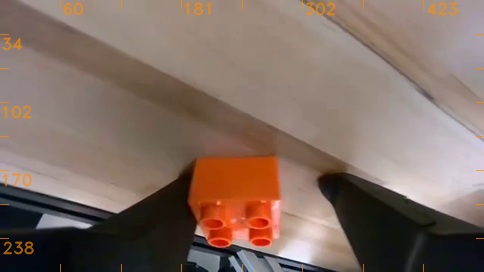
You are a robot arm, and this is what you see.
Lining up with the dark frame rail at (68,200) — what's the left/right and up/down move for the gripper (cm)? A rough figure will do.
9 left and 1 down
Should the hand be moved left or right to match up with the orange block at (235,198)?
left
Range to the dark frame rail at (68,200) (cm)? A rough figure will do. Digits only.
10
